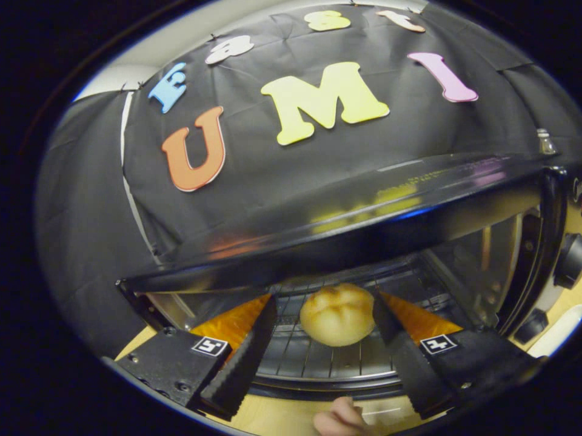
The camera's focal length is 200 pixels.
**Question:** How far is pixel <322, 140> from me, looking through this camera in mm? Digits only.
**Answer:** 522

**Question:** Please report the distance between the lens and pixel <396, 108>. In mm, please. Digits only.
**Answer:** 430

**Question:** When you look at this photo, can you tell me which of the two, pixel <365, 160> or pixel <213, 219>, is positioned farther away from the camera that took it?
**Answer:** pixel <213, 219>

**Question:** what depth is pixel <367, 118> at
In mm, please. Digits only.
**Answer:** 470

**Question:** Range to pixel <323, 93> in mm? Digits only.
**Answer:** 495

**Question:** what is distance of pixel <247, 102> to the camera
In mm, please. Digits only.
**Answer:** 554

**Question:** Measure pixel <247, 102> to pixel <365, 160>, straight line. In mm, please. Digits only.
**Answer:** 469

